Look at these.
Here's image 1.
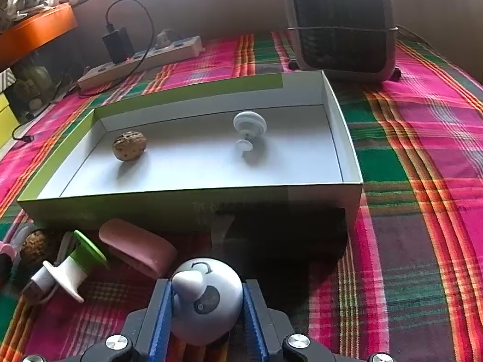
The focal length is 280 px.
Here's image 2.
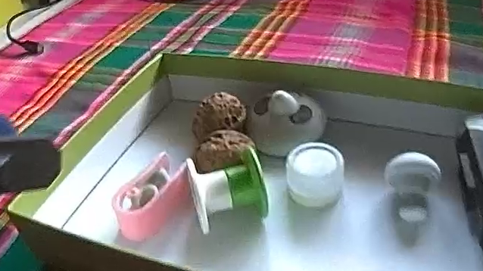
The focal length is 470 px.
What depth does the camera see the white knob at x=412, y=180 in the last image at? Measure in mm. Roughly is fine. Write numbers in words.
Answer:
two hundred six millimetres
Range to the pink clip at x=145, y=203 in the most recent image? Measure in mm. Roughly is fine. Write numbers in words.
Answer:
two hundred seventeen millimetres
